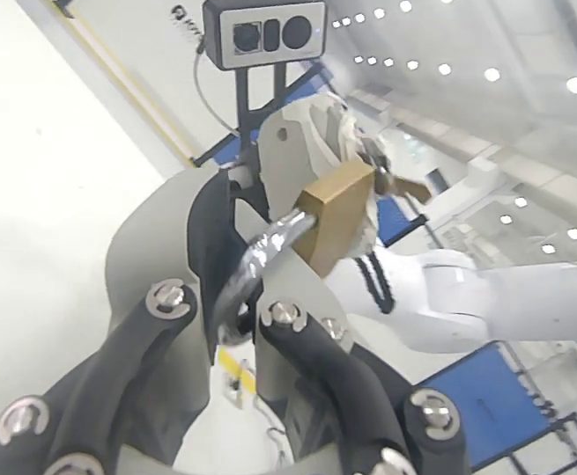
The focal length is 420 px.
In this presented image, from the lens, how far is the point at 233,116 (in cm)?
294.5

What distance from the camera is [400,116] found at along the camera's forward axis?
7.248 meters

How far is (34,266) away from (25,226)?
0.131 ft

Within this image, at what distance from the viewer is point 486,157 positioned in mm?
6495

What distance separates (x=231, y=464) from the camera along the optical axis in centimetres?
42.7

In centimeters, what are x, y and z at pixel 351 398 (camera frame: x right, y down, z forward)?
(1.2, 3.1, 8.4)

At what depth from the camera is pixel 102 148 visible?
0.539 metres

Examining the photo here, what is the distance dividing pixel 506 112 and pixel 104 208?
687.3 centimetres

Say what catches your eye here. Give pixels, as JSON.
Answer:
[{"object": "brass lock", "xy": [335, 215]}, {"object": "key", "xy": [395, 181]}]

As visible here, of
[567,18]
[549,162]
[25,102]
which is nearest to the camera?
[25,102]

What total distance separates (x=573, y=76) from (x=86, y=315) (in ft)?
19.324

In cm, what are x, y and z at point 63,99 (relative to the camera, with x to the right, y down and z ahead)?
(-29.4, -18.0, 51.3)

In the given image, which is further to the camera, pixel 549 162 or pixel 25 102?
pixel 549 162

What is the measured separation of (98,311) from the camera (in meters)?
0.347

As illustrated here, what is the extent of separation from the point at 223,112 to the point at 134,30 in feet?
2.652

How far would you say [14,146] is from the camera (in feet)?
1.201

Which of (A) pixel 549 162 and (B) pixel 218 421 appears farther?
(A) pixel 549 162

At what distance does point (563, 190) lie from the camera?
5876mm
